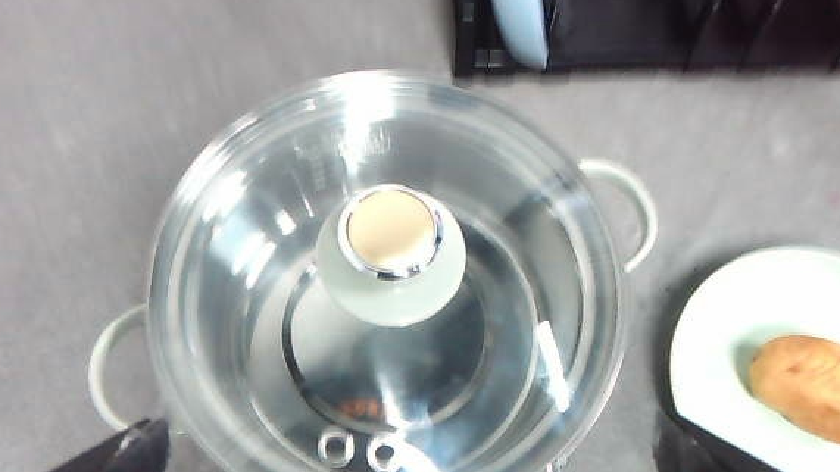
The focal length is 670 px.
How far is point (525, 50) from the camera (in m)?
0.48
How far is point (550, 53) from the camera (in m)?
0.54
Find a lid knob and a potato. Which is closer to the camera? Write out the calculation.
Lid knob: at (389, 252), depth ≈ 28.9 cm
Potato: at (815, 388), depth ≈ 42.1 cm
Compare the depths: 28.9 < 42.1
Answer: lid knob
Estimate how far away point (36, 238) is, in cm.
50.0
